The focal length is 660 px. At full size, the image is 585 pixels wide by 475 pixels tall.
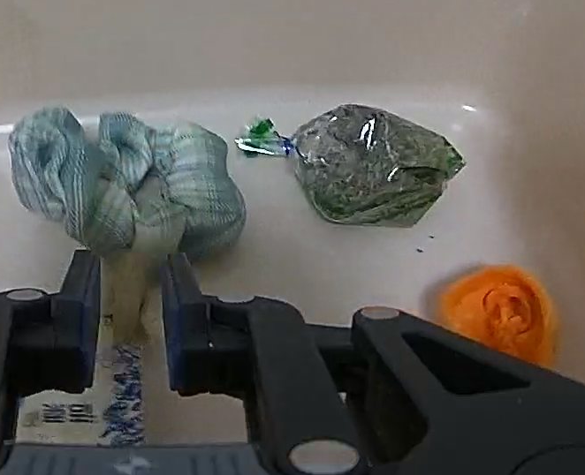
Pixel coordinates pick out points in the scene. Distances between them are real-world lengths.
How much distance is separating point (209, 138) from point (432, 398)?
201 mm

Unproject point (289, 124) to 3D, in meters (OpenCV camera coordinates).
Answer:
(-0.001, -0.051, 0.299)

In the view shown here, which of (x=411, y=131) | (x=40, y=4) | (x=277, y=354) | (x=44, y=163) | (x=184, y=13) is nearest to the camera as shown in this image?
(x=277, y=354)

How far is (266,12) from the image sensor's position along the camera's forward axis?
26.8 cm

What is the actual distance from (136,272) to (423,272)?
0.392ft

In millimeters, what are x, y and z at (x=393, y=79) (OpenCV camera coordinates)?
(51, -75, 316)

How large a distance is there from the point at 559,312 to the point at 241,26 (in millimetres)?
187

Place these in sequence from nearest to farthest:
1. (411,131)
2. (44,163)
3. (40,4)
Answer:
(44,163)
(40,4)
(411,131)

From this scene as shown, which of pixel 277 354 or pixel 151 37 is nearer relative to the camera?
pixel 277 354

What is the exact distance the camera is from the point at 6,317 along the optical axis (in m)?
0.09

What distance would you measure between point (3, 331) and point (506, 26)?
0.27 meters

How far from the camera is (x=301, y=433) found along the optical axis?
7.2 centimetres

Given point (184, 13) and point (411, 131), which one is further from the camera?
point (411, 131)

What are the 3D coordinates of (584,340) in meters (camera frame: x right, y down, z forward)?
(0.127, 0.048, 0.264)

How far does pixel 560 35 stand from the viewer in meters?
0.28

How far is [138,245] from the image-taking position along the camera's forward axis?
22.9cm

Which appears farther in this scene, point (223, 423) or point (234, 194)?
point (234, 194)

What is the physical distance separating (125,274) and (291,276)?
0.07m

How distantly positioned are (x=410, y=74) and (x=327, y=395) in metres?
0.26

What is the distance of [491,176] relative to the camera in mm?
310

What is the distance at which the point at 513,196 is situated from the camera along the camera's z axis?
304 mm

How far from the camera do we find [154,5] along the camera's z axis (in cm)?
24.9

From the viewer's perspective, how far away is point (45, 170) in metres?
0.21
